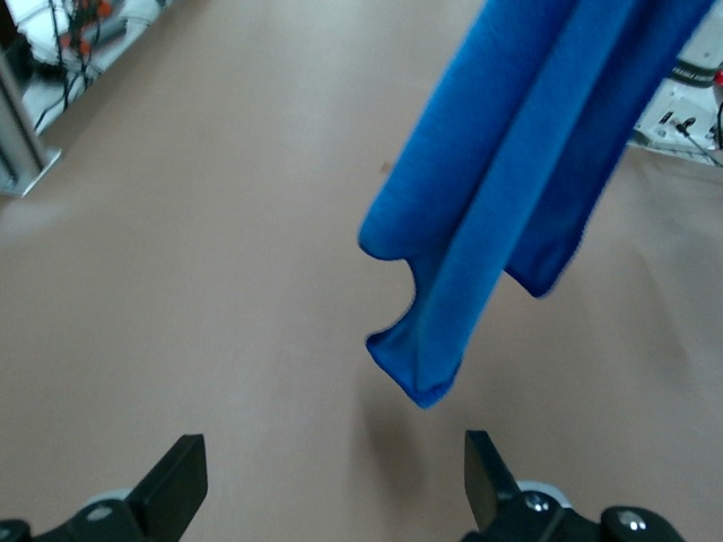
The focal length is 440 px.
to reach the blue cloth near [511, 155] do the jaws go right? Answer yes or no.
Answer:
yes
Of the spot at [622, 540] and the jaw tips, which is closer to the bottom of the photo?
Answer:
the spot at [622, 540]
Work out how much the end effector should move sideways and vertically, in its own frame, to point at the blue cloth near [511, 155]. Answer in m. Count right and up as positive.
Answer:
0.081, 0.116
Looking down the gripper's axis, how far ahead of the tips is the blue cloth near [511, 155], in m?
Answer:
0.057
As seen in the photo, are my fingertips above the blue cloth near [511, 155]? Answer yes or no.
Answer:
no
